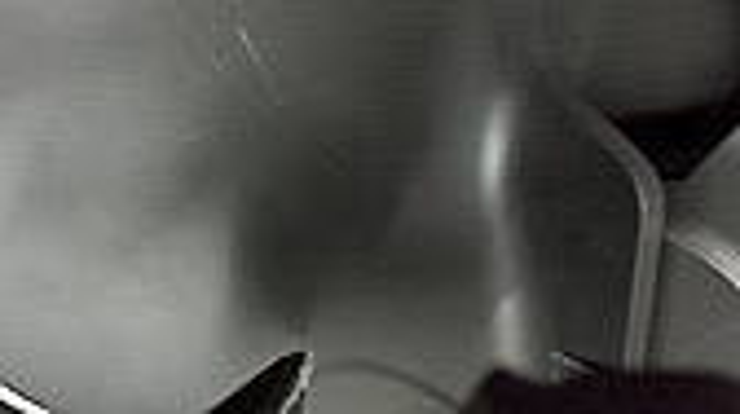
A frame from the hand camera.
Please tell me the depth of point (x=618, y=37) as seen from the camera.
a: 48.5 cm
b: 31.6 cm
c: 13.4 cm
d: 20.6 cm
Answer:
d
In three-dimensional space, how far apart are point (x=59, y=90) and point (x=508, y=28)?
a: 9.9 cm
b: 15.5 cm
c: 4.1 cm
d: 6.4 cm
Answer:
b
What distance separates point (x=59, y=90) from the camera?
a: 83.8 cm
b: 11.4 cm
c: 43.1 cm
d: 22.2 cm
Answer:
b
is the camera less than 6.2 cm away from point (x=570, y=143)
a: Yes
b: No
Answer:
b
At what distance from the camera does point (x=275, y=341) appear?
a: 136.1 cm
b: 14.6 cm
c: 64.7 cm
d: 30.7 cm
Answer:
b
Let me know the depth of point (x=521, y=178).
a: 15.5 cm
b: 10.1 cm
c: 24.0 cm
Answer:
a
